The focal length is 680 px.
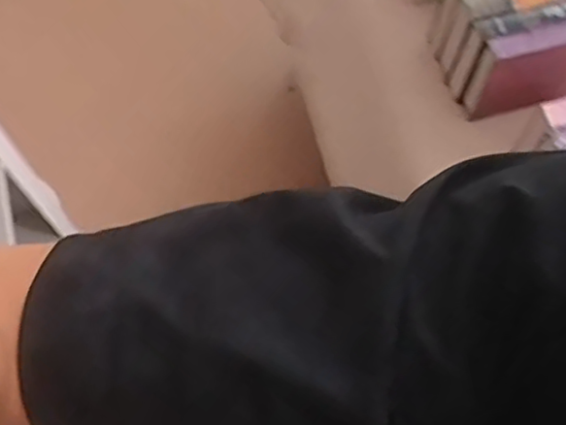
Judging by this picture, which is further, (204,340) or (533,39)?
(533,39)

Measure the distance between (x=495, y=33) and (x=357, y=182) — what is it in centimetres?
35.9

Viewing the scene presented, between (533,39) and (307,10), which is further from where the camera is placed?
(307,10)

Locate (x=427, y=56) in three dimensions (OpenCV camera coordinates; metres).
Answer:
(0.273, -0.293, 1.319)

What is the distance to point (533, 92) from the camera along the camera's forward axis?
4.234 feet

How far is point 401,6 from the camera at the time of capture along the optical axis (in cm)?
139.3

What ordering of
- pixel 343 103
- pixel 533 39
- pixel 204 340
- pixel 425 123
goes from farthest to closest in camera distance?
pixel 343 103, pixel 425 123, pixel 533 39, pixel 204 340

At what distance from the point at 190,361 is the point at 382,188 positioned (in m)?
1.162

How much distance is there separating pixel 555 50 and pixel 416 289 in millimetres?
1122

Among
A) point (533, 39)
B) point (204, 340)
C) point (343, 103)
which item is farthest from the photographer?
point (343, 103)

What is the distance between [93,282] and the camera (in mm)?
184

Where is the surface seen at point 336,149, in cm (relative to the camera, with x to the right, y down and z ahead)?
(10.6, -12.4, 138.1)

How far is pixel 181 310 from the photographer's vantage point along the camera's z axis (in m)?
0.177

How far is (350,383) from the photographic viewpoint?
0.168 m

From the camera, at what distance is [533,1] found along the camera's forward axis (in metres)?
1.211

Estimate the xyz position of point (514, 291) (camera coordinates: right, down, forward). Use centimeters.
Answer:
(6.0, 2.1, 17.8)

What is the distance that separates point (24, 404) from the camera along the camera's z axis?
0.561 feet

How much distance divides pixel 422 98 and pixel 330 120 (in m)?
0.212

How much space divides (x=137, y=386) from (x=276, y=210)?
66 mm

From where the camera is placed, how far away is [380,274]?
0.582 ft

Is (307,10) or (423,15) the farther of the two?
(307,10)

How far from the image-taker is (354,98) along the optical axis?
1.402m

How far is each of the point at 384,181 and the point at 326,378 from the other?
1157mm
